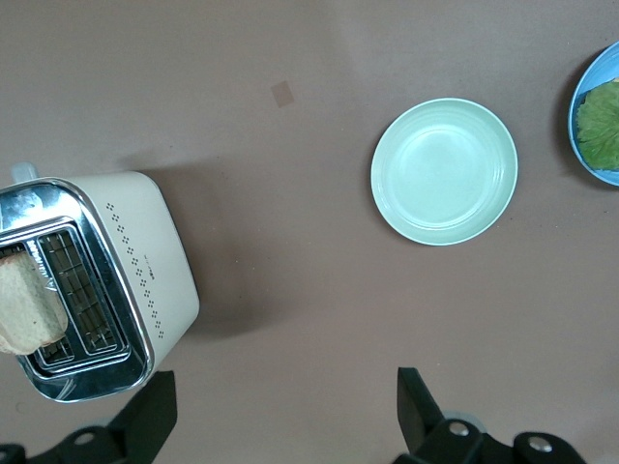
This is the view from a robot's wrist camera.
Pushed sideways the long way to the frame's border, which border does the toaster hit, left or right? right
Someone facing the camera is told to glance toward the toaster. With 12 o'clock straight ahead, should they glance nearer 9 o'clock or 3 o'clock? 3 o'clock
